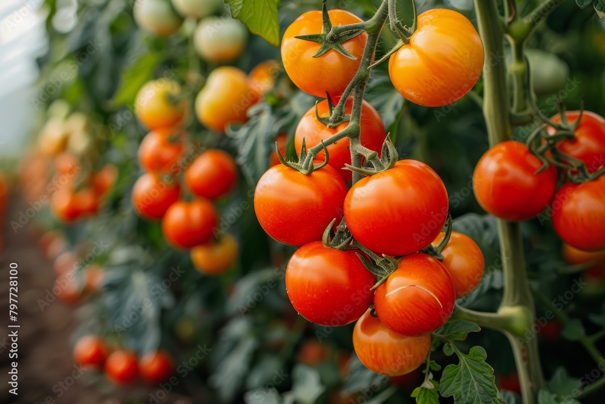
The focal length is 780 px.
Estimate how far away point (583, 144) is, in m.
0.597
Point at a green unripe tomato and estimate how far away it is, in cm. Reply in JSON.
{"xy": [220, 39], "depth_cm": 98.4}
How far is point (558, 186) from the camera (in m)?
0.621
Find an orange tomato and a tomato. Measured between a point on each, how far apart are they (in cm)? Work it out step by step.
Orange tomato: at (438, 59), depth ≈ 48.5 cm
Tomato: at (397, 208), depth ≈ 47.7 cm
Offset in the image plane ≈ 9.7 cm
Depth offset = 48.5 − 47.7 = 0.8 cm
Total distance = √(offset in the image plane² + depth offset²) = √(9.7² + 0.8²) = 9.7 cm
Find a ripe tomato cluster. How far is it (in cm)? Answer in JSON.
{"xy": [366, 215], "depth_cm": 47.9}
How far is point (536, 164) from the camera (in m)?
0.594
